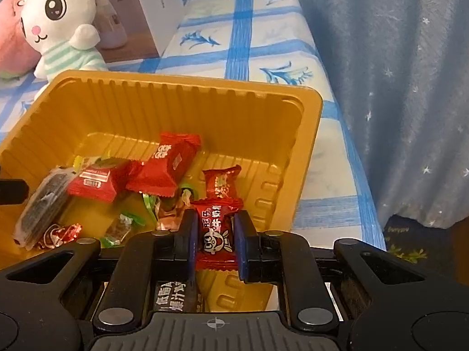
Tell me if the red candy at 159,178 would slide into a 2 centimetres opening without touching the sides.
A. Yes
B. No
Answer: B
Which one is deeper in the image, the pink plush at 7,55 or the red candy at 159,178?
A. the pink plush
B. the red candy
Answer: A
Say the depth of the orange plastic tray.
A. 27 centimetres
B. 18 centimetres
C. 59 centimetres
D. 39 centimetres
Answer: A
